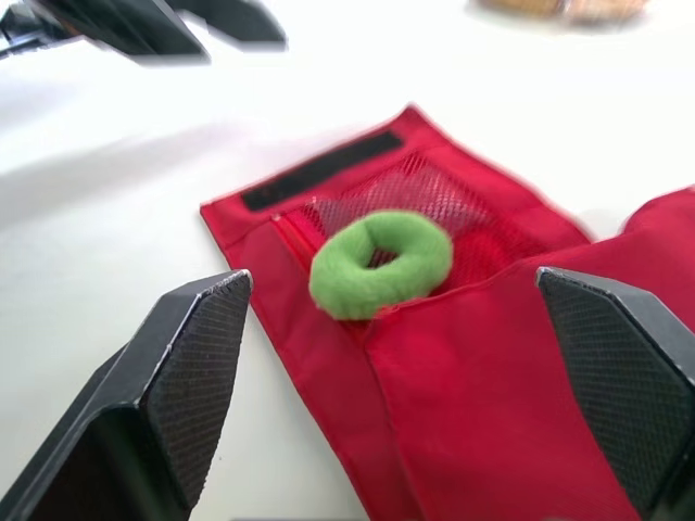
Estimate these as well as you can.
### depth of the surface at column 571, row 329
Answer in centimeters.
8.8

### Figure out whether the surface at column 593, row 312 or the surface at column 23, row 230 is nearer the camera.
surface at column 593, row 312

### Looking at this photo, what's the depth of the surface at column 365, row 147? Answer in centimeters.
31.5

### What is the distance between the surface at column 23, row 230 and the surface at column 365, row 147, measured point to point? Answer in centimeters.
25.2

